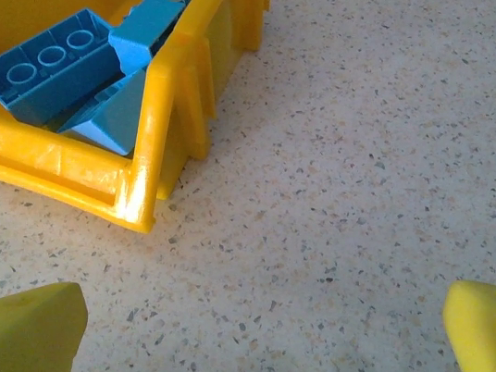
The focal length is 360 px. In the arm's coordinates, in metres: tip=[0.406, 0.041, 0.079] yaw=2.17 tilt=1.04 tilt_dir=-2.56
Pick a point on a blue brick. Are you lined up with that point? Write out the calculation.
Blue brick: at (143, 31)
Going straight down, the gripper lands at: (258, 340)
Gap right in the picture ≈ -0.049 m
Gap up in the picture ≈ 0.109 m
Picture right, in the arm's axes = (cos(yaw), sin(yaw)) = (cos(2.17), sin(2.17)) = (-0.564, 0.826)
Picture up, in the arm's axes = (-sin(yaw), cos(yaw)) = (-0.826, -0.564)
Move = gap right * picture right + gap up * picture up = -0.049 * (-0.564, 0.826) + 0.109 * (-0.826, -0.564) = (-0.062, -0.102) m
New position = tip + move = (0.406, 0.041) + (-0.062, -0.102) = (0.344, -0.061) m
Distance to move = sqrt((-0.062)^2 + (-0.102)^2) = 0.119 m
Lined up (within 0.02 m)? 0.119 >= 0.02, so no
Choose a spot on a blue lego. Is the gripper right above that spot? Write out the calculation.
Blue lego: at (49, 72)
Going straight down, the gripper lands at: (258, 340)
Gap right in the picture ≈ -0.100 m
Gap up in the picture ≈ 0.111 m
Picture right, in the arm's axes = (cos(yaw), sin(yaw)) = (cos(2.17), sin(2.17)) = (-0.564, 0.826)
Picture up, in the arm's axes = (-sin(yaw), cos(yaw)) = (-0.826, -0.564)
Move = gap right * picture right + gap up * picture up = -0.100 * (-0.564, 0.826) + 0.111 * (-0.826, -0.564) = (-0.035, -0.145) m
New position = tip + move = (0.406, 0.041) + (-0.035, -0.145) = (0.371, -0.104) m
Distance to move = sqrt((-0.035)^2 + (-0.145)^2) = 0.149 m
Lined up (within 0.02 m)? 0.149 >= 0.02, so no
